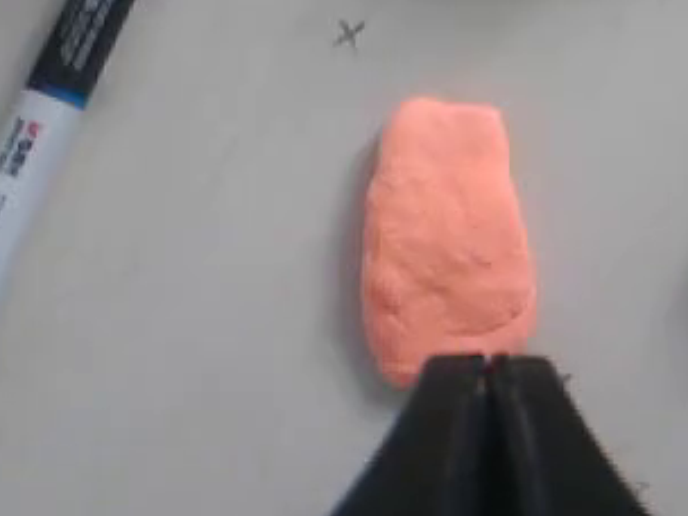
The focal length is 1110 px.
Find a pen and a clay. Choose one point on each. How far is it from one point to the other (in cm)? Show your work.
Pen: at (30, 148), depth ≈ 26.8 cm
Clay: at (449, 272), depth ≈ 27.2 cm
Gap across the image ≈ 10.5 cm
Depth gap = 27.2 - 26.8 = 0.4 cm
Distance = sqrt(gap across the image^2 + depth gap^2) = sqrt(10.5^2 + 0.4^2) = 10.5 cm
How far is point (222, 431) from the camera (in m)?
0.27
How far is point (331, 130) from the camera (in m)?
0.29
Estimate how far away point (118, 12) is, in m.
0.28
